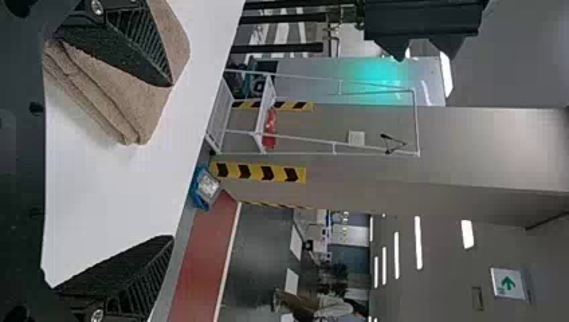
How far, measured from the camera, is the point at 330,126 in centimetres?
235.3

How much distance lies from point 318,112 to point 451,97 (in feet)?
10.95

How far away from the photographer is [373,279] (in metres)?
11.29

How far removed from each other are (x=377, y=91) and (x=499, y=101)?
6.365 feet

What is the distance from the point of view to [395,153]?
1997 mm

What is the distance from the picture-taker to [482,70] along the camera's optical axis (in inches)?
146.01

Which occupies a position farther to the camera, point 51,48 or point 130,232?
point 130,232

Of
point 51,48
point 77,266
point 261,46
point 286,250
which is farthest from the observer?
point 286,250

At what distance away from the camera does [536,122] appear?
210.0cm

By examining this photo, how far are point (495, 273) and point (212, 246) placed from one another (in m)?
2.53

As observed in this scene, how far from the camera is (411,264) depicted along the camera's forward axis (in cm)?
646.6

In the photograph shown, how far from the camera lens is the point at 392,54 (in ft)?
6.84

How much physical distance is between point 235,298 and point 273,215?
1.66 m

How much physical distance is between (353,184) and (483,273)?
7.420ft

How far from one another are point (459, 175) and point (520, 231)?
1.23 metres

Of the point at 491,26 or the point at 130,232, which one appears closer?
the point at 130,232

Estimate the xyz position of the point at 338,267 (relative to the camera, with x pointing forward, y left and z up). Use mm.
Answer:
(12768, -2194, -4740)

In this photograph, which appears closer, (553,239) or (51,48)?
(51,48)

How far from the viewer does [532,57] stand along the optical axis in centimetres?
269.1

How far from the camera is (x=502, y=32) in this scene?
3.31m

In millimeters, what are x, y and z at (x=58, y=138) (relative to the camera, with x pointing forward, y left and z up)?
(296, 236, 21)

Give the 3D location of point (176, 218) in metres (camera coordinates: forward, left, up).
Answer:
(0.507, 0.196, -0.102)

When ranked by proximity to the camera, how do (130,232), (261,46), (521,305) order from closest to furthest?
(130,232), (261,46), (521,305)
